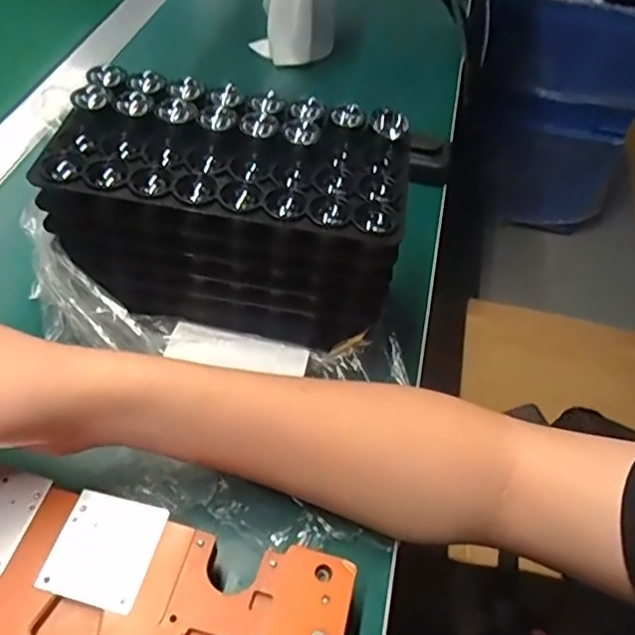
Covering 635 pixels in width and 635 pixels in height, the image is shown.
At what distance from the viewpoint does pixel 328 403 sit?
30.3 centimetres

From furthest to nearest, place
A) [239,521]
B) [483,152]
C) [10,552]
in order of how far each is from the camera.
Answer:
[483,152] → [239,521] → [10,552]

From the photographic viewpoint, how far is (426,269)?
1.535 ft

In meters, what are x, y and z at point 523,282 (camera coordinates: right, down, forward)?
(0.585, -0.100, 1.708)

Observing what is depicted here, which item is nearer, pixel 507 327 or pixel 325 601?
pixel 325 601

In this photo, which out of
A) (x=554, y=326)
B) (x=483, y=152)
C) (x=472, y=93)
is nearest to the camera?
(x=554, y=326)

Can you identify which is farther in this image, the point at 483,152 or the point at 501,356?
the point at 483,152

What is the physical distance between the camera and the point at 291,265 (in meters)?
0.333

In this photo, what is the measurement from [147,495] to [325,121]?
230 millimetres

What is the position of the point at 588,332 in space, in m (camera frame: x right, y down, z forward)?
(0.403, 0.023, 0.892)

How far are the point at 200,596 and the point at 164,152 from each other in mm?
226

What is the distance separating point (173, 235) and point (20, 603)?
0.621 ft

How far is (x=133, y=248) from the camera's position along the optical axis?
0.337 meters

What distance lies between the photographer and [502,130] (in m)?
1.301

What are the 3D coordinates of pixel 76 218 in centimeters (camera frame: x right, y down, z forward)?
(-13.2, -5.4, 32.7)

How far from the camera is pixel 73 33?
790 mm

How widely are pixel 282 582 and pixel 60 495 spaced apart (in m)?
0.116

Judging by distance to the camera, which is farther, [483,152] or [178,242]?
[483,152]

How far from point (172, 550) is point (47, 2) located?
760 millimetres

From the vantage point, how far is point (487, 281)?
171.3cm

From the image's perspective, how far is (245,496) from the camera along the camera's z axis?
318 mm

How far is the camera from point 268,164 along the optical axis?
1.074 ft

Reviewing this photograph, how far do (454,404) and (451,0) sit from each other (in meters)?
0.480
